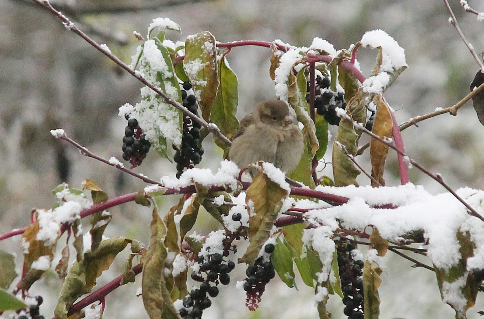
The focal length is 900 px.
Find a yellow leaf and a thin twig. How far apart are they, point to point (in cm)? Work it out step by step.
Yellow leaf: at (377, 145), depth ~ 105.2 cm
Thin twig: at (107, 162), depth ~ 103.5 cm
Gap in the image plane ~ 31.4 cm
Depth gap = 105.2 - 103.5 = 1.7 cm
Distance = sqrt(gap in the image plane**2 + depth gap**2) = sqrt(31.4**2 + 1.7**2) = 31.4 cm
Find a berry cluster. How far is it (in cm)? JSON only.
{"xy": [188, 135], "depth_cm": 114.5}
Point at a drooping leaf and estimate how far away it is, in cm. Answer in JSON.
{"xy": [226, 104], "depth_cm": 120.3}
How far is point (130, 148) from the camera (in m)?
1.11
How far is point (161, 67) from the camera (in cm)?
107.3
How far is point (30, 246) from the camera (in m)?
0.92
